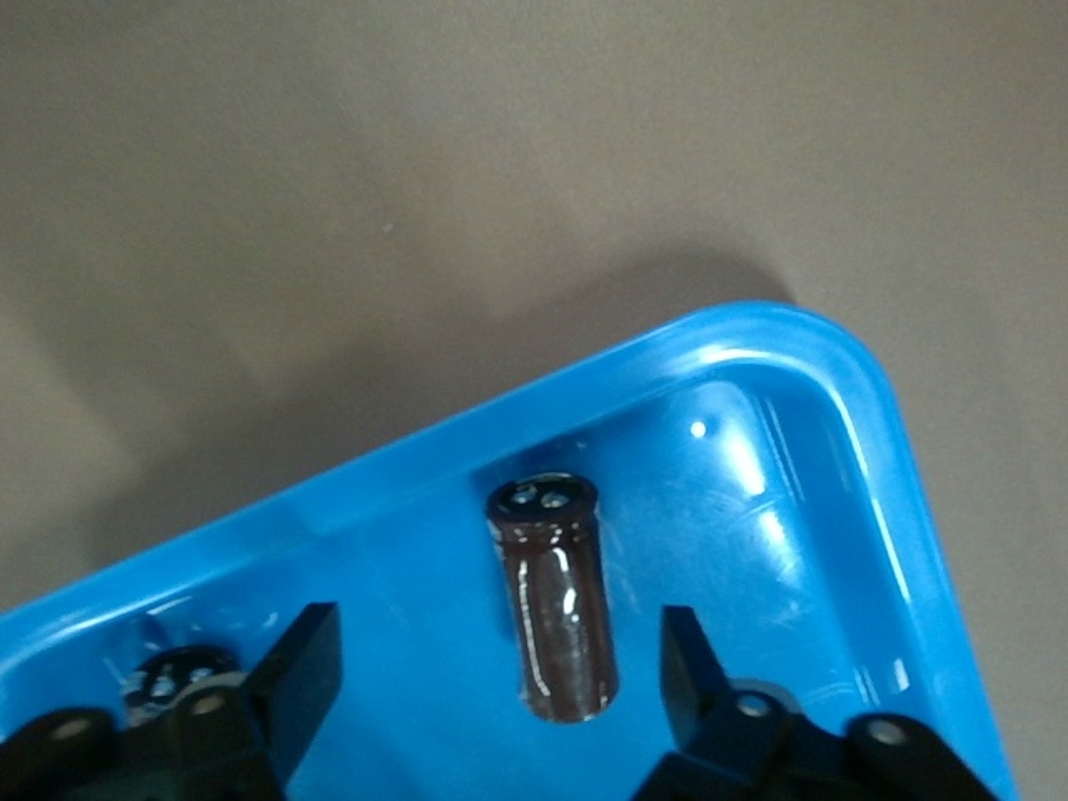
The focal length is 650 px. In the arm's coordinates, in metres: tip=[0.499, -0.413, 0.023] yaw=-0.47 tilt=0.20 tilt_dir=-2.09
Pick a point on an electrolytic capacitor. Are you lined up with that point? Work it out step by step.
Electrolytic capacitor: at (554, 609)
Going straight down, the gripper lands at: (505, 587)
Offset right in the image ≈ 0.015 m
Offset up in the image ≈ 0.011 m (as if seen from straight overhead; perspective puts the point's pixel below the landing spot)
Image right, in the arm's axes = (cos(yaw), sin(yaw)) = (cos(-0.47), sin(-0.47)) = (0.892, -0.453)
Image up, in the arm's axes = (-sin(yaw), cos(yaw)) = (0.453, 0.892)
Move = offset right × image right + offset up × image up = 0.015 × (0.892, -0.453) + 0.011 × (0.453, 0.892) = (0.018, 0.003) m
Goal = tip + move = (0.499, -0.413) + (0.018, 0.003) = (0.517, -0.410) m
Distance to move = √(0.018² + 0.003²) = 0.018 m
Lined up (within 0.02 m)? 0.018 < 0.02, so yes
